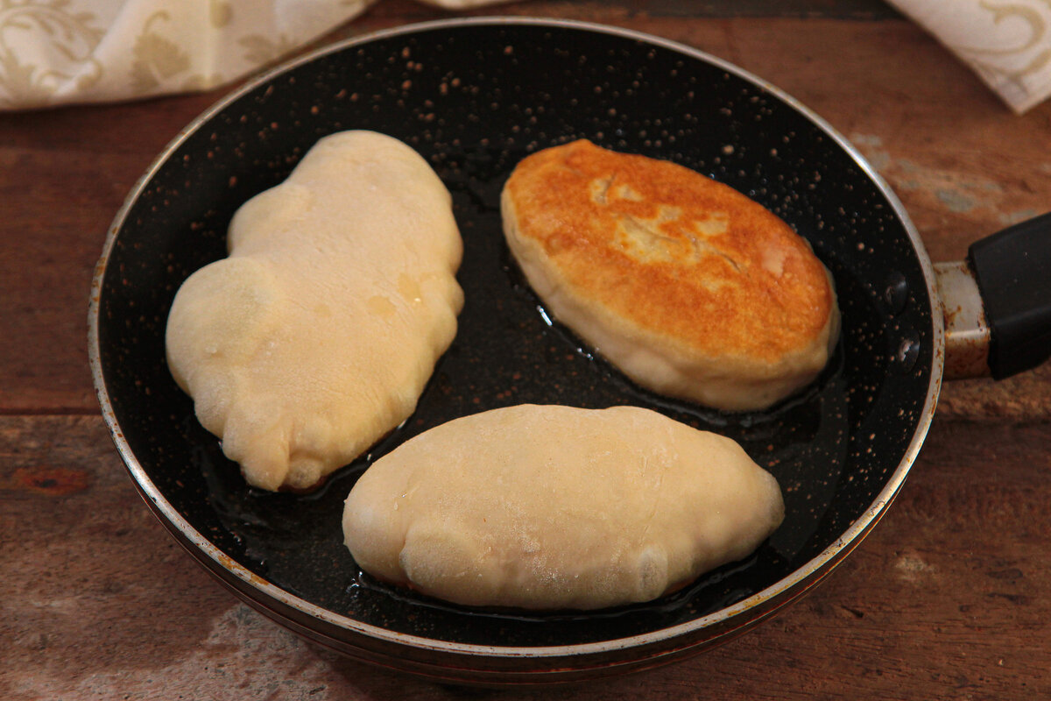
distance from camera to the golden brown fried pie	0.399 m
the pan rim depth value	0.314 m
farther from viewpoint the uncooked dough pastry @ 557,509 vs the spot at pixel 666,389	the spot at pixel 666,389
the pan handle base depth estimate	0.381 m
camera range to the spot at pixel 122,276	0.396 m
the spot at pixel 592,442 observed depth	0.361 m
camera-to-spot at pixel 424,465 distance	0.357 m
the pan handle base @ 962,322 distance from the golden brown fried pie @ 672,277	0.085 m
